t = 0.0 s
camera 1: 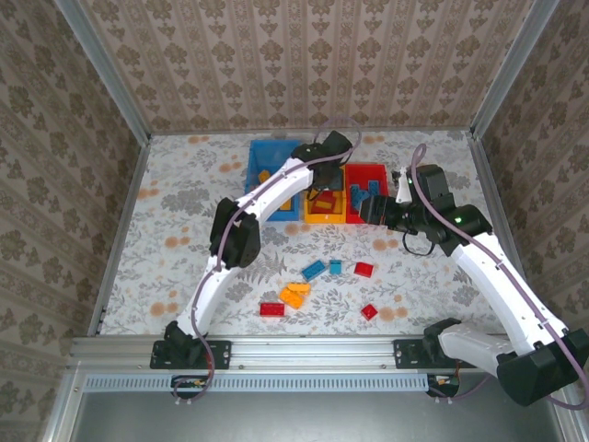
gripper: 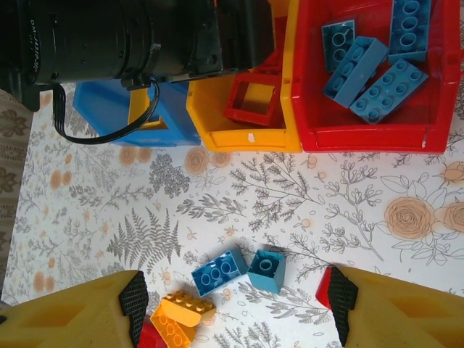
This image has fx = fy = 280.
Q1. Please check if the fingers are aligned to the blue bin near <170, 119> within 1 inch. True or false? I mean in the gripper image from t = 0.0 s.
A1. false

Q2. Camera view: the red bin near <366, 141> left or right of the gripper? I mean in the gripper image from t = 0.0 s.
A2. right

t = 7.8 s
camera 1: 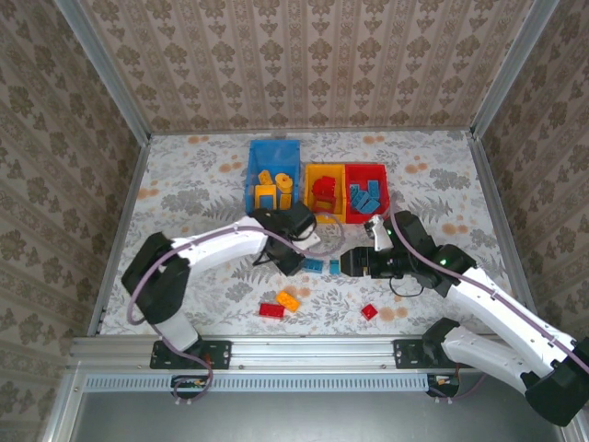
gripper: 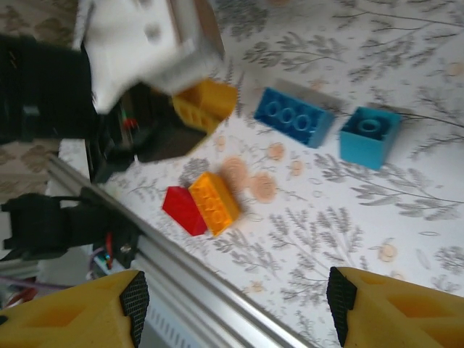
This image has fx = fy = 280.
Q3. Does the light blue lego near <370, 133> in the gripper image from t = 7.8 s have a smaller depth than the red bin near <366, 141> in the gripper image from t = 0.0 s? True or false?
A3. true

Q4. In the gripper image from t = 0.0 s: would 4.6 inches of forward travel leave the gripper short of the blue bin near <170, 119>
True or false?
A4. true

